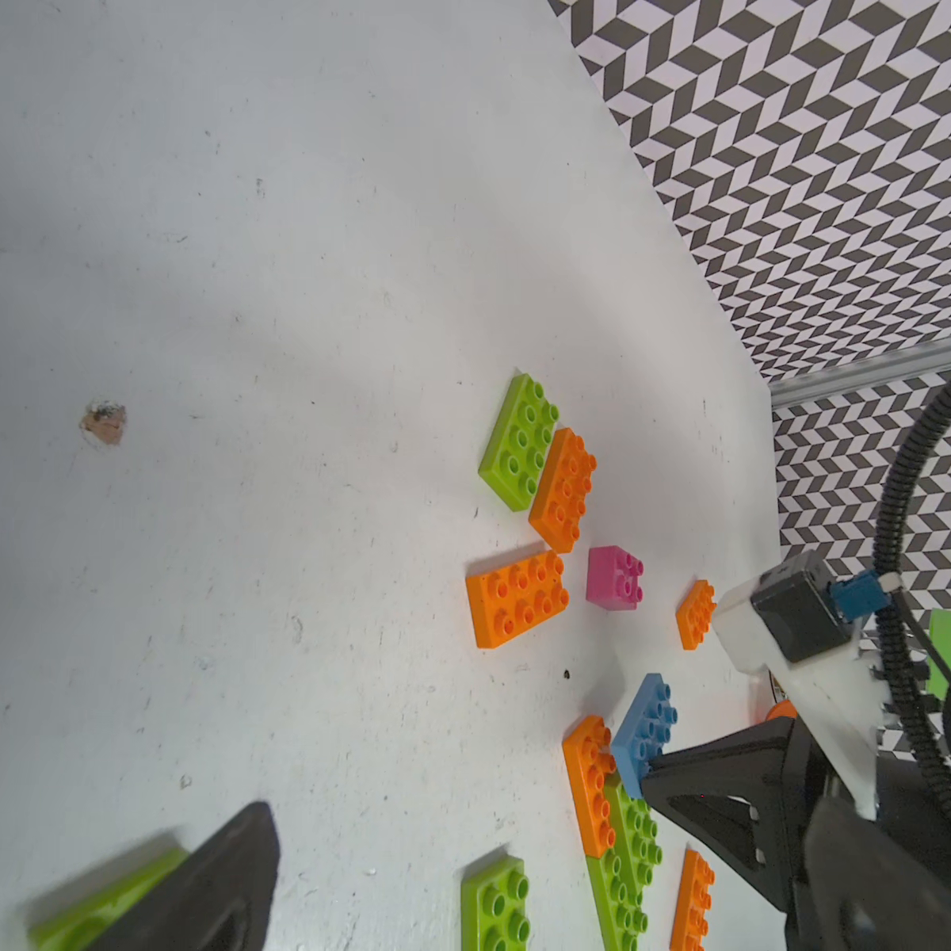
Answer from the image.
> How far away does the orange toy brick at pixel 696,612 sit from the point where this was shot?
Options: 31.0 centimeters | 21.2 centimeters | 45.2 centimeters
45.2 centimeters
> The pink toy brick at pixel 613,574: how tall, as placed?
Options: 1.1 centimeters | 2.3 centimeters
2.3 centimeters
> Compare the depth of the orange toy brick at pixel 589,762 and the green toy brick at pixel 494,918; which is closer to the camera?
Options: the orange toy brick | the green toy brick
the green toy brick
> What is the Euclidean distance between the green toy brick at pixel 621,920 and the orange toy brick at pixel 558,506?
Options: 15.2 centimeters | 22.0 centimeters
22.0 centimeters
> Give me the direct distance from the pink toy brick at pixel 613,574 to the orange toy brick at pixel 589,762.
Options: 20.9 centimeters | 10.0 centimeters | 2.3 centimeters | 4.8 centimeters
10.0 centimeters
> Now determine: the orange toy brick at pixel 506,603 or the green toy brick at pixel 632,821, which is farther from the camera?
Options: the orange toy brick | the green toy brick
the green toy brick
